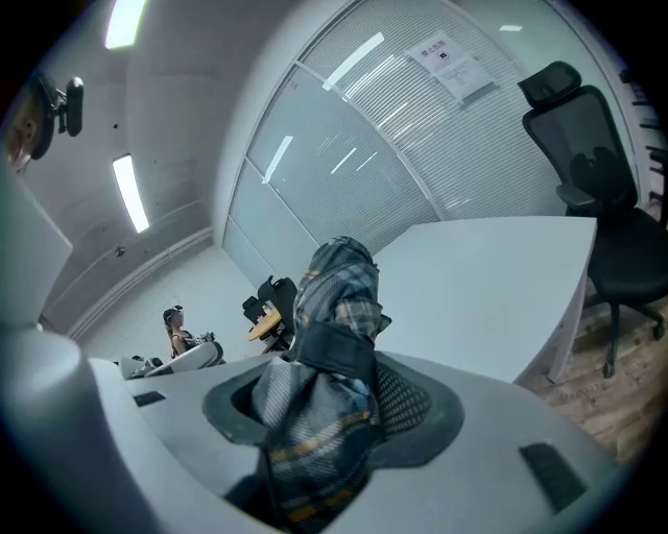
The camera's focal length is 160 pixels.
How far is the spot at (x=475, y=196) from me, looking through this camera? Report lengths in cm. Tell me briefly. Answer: Roughly 73.9 cm.
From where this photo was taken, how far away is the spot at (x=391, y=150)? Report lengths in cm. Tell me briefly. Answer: It's roughly 84.6 cm from the lens.
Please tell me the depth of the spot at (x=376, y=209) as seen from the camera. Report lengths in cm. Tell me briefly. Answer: Somewhere near 112.1 cm.
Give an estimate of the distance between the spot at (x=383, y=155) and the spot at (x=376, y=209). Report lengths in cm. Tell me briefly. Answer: Looks like 37.9 cm.
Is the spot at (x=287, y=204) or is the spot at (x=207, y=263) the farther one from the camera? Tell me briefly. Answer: The spot at (x=207, y=263) is more distant.
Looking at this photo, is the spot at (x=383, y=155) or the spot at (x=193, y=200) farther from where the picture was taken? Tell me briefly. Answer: It would be the spot at (x=193, y=200).
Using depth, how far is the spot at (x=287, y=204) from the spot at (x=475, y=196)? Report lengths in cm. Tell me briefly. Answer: I get 154.9 cm.
